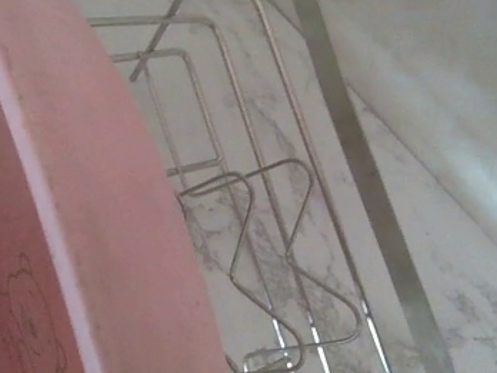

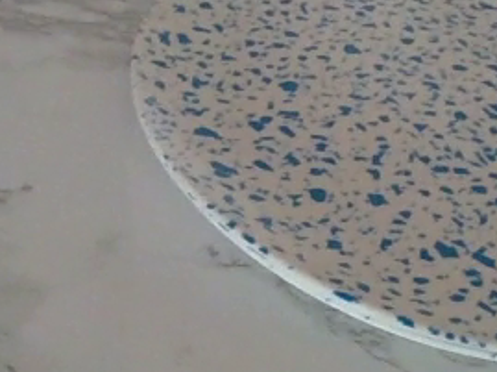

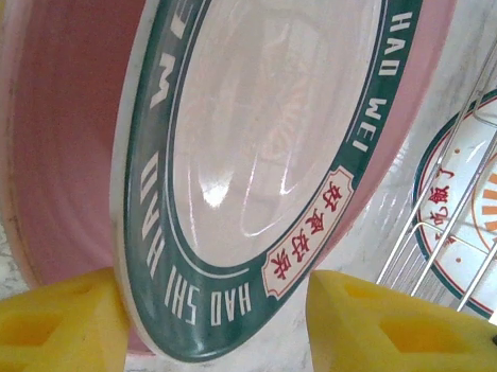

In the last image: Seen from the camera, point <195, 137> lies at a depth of 14 centimetres.
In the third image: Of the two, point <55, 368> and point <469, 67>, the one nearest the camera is point <55, 368>.
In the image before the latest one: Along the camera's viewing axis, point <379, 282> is 21 centimetres out.
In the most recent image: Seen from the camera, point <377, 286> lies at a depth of 8 centimetres.
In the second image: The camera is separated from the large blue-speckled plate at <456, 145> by 27 centimetres.
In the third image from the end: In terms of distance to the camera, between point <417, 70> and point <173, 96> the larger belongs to point <417, 70>.
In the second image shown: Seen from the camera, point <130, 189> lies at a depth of 25 centimetres.
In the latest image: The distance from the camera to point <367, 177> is 22 centimetres.
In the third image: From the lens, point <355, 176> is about 21 centimetres away.
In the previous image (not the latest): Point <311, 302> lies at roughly 22 centimetres from the camera.
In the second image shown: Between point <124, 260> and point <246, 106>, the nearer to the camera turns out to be point <124, 260>.
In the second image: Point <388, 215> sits 24 centimetres from the camera.
